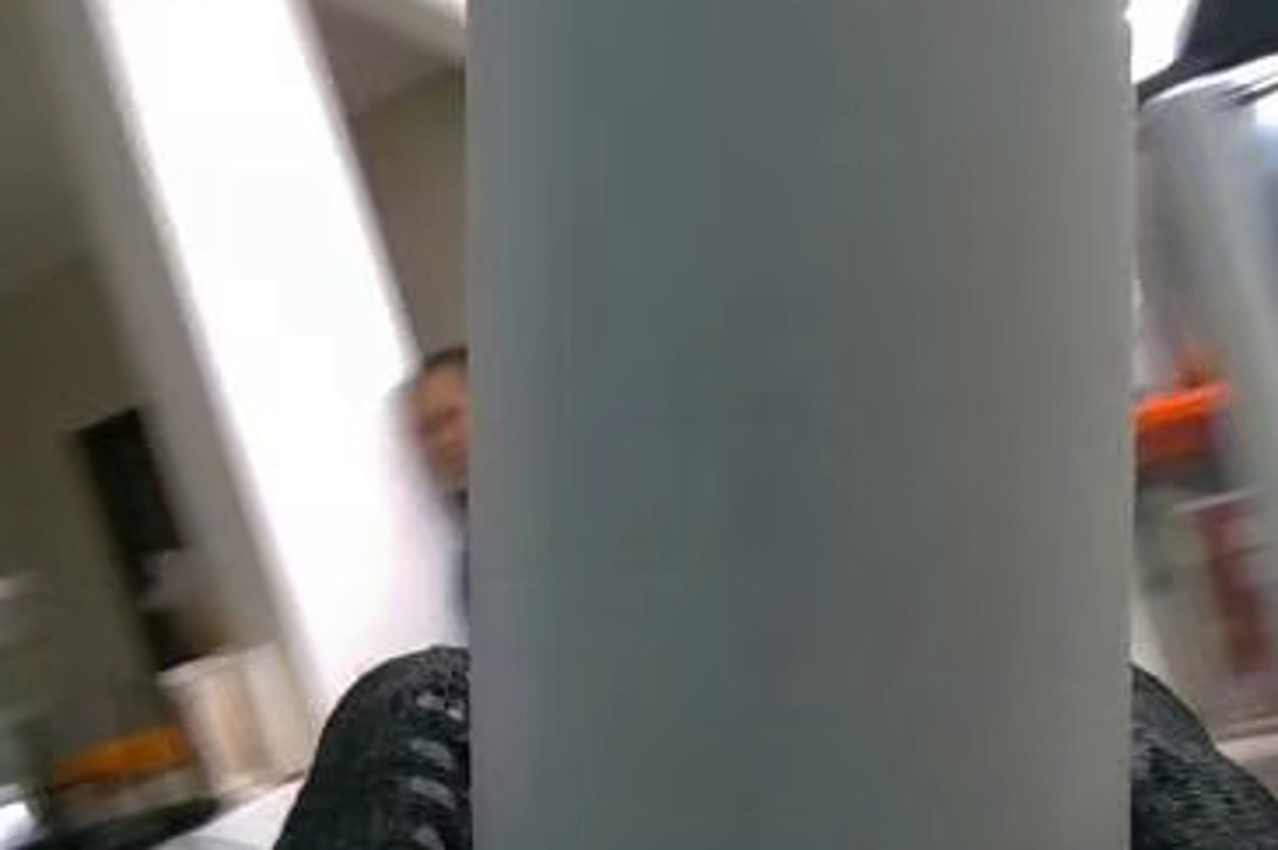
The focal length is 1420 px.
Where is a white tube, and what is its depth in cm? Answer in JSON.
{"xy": [803, 127], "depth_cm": 5.7}
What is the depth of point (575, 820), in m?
0.061
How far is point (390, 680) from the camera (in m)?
0.081
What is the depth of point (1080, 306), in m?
0.060
